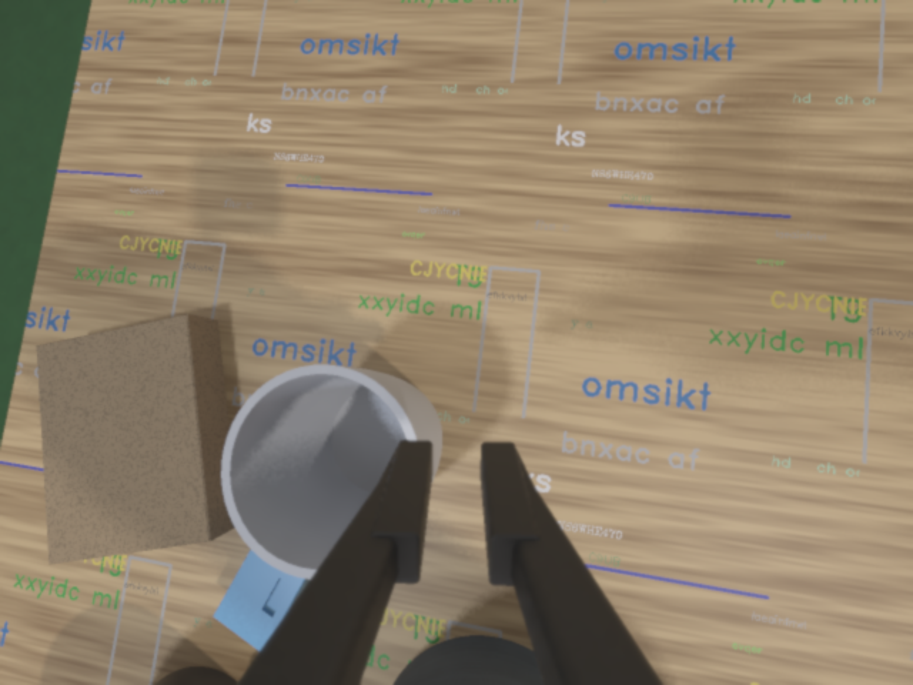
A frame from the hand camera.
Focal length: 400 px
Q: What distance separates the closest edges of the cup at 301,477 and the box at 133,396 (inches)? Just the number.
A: 2.4
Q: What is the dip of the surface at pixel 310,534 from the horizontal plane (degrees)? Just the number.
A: 89
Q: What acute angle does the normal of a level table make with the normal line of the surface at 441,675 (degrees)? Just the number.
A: 88
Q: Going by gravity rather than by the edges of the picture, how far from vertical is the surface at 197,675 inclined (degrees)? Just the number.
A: 8
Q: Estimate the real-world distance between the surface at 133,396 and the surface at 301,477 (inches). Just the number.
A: 4.7
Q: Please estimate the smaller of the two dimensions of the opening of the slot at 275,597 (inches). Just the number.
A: 0.3
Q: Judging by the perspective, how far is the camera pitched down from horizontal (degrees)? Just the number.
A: 81
